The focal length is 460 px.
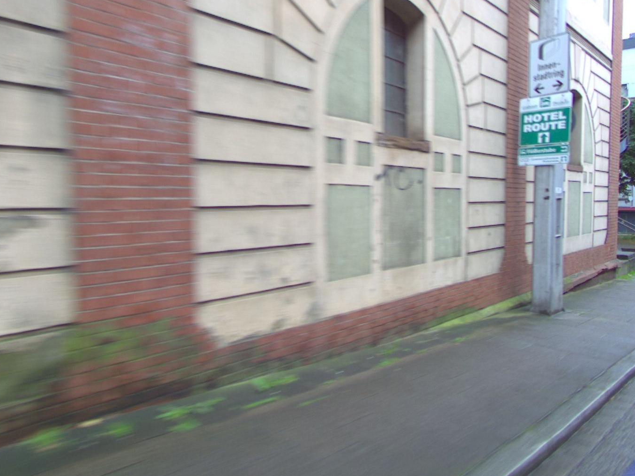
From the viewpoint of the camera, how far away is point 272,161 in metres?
4.08

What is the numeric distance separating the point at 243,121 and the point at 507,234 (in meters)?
5.65

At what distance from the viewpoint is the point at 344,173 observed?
15.9 ft

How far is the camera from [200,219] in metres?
3.56

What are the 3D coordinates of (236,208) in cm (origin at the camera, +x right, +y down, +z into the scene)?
(-68, -24, 383)

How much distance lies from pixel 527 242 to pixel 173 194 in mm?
7101

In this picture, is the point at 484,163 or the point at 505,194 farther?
the point at 505,194

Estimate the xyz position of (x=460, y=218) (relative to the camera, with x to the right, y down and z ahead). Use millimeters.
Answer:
(2025, -267, 6802)

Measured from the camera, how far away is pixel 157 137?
3235 millimetres

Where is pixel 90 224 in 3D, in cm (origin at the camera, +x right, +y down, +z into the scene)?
(-147, -8, 291)

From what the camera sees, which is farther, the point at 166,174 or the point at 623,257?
the point at 623,257

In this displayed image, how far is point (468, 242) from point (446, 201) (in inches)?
32.3

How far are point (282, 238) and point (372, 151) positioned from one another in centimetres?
165

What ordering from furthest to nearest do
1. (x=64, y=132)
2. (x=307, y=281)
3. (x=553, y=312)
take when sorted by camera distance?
(x=553, y=312) → (x=307, y=281) → (x=64, y=132)

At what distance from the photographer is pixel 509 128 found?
7.89 m

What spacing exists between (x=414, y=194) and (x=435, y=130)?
0.98m

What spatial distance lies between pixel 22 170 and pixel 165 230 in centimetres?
100

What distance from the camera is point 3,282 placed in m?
2.58

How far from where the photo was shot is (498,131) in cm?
758

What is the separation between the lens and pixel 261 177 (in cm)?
400

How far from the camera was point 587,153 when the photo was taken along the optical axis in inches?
443

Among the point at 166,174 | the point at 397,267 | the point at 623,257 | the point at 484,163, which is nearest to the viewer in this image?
the point at 166,174

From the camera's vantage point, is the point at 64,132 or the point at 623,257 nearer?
the point at 64,132
